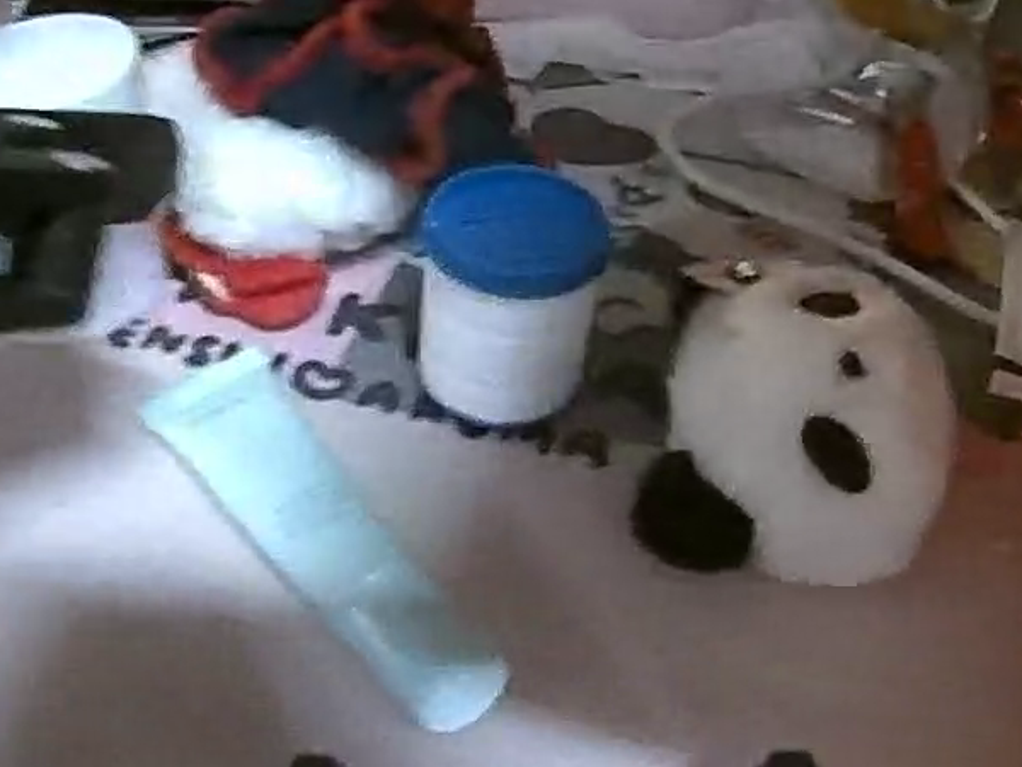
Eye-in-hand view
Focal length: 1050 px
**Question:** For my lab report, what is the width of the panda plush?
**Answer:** 0.046 m

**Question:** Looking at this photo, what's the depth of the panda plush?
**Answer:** 0.151 m

